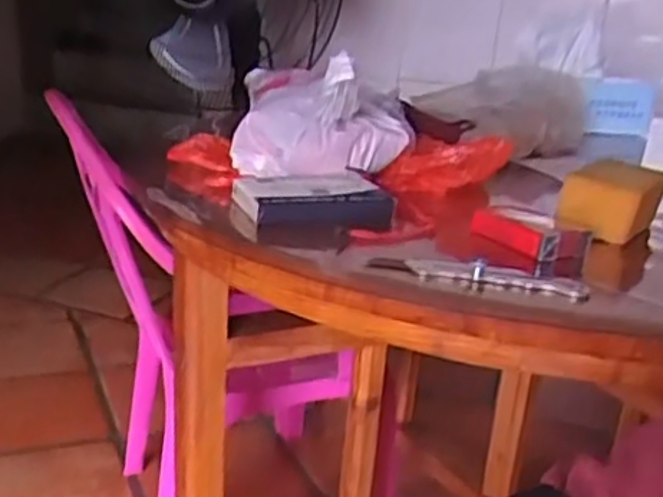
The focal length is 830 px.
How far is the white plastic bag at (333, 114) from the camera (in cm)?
83.4
